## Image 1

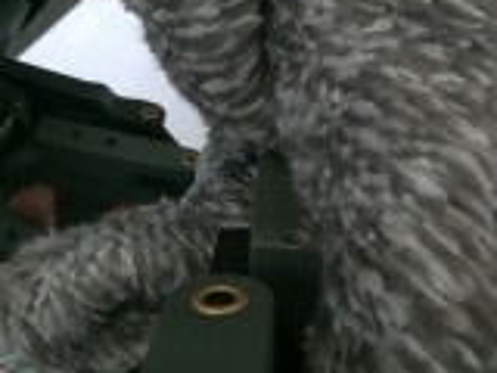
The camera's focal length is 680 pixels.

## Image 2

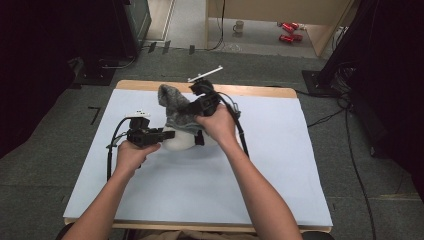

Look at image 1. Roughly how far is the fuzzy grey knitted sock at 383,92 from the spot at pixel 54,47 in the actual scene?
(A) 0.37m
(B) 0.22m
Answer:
(A)
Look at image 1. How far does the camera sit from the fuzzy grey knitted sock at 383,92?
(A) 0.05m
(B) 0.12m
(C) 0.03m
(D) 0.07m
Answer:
(D)
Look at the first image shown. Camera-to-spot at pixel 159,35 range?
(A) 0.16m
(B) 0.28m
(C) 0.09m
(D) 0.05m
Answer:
(C)
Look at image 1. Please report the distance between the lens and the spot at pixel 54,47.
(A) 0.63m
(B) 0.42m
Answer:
(B)
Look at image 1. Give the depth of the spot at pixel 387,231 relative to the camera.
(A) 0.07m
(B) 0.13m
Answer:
(A)
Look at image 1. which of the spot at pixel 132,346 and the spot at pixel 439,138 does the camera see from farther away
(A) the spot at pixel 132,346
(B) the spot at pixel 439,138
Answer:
(A)
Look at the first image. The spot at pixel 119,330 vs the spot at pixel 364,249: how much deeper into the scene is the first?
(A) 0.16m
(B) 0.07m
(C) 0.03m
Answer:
(C)
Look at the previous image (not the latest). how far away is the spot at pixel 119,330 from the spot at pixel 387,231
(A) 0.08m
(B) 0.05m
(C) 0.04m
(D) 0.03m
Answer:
(B)
